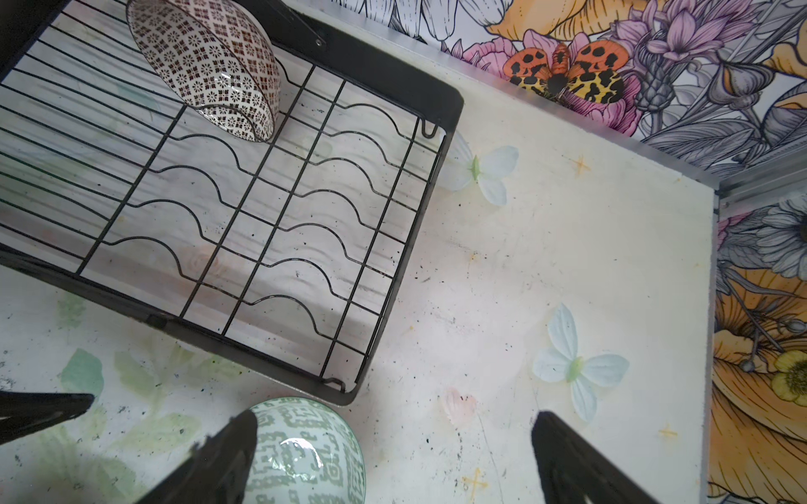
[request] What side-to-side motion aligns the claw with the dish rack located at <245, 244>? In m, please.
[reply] Estimate: 0.143 meters left.
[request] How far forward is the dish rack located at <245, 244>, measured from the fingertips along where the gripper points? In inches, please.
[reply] It's 7.6 inches.
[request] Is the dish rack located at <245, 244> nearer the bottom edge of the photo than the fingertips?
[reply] No.
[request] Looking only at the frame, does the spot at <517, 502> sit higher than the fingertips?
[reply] No.
